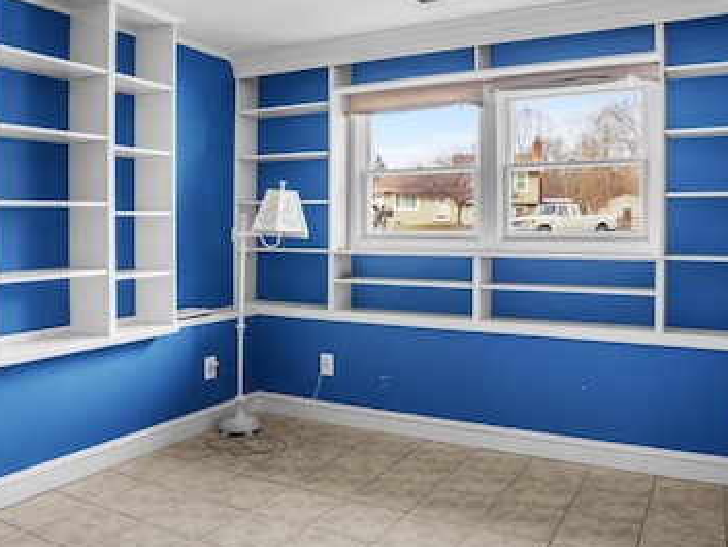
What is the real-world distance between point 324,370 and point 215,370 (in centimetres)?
71

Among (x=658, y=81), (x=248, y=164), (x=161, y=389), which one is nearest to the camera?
(x=658, y=81)

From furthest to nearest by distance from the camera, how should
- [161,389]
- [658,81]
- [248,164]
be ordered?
[248,164] > [161,389] > [658,81]

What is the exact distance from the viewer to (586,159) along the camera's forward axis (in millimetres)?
3771

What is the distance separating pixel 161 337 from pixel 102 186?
991 mm

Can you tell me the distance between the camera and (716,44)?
132 inches

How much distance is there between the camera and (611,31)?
11.9 feet

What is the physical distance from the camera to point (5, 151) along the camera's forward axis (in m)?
3.35

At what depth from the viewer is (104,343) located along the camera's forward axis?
353cm

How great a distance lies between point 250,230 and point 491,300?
162 centimetres

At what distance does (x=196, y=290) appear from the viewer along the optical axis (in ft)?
14.8

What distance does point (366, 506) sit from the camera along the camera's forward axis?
3207 millimetres

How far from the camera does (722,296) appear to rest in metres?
3.47

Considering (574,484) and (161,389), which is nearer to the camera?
(574,484)

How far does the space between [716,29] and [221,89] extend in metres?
3.11

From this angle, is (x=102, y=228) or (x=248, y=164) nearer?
(x=102, y=228)

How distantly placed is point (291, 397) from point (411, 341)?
100 centimetres

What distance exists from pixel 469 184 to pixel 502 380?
4.02 ft

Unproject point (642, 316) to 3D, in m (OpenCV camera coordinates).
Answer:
(1.54, 0.23, 3.67)

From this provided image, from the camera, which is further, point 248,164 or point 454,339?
point 248,164

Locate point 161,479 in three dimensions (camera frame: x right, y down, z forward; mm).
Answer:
(-1028, 1043, 3544)

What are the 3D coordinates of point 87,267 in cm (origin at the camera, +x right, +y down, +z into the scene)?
(-146, -4, 359)

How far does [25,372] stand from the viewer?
129 inches
